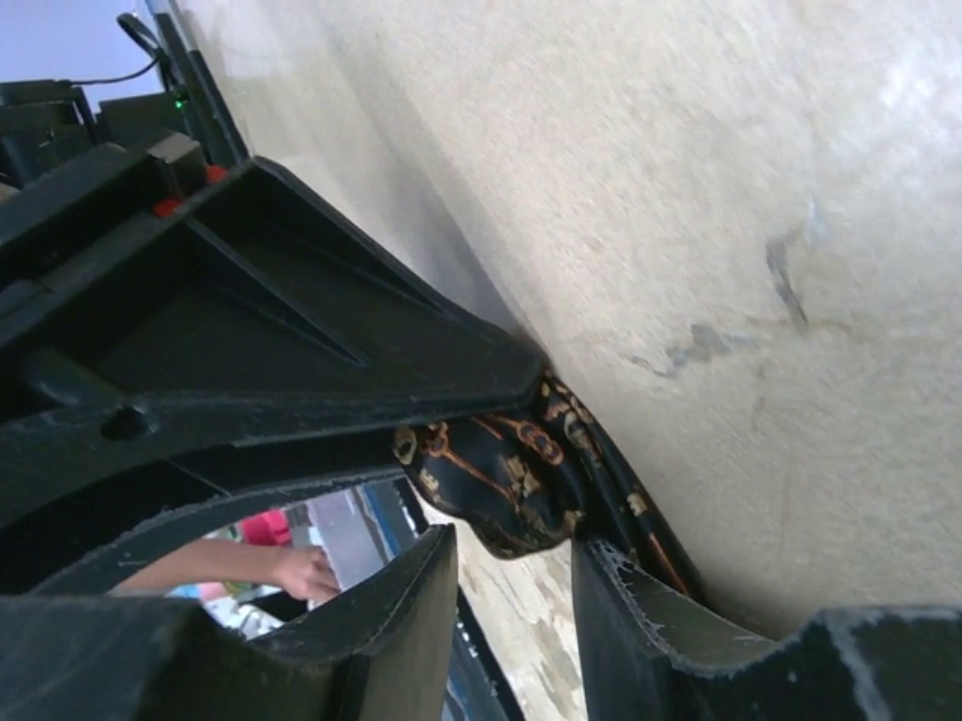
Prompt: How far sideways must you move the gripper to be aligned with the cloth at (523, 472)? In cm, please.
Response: right 0.3

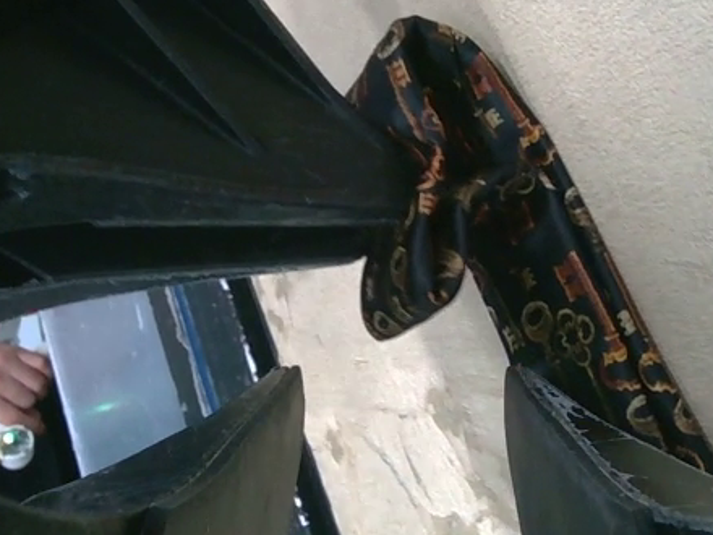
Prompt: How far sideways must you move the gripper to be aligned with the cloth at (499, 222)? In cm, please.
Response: right 2.3

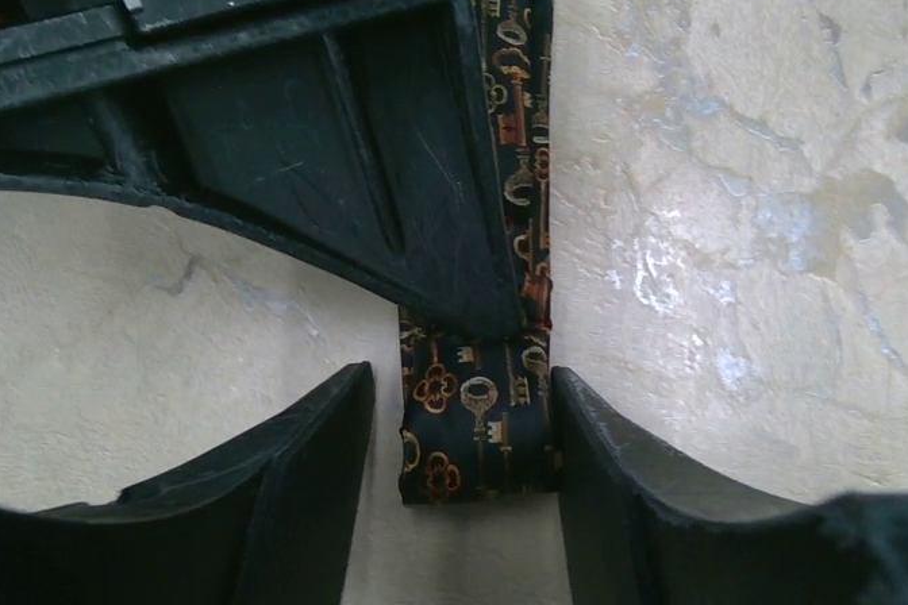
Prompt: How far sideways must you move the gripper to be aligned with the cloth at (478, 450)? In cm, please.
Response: right 0.5

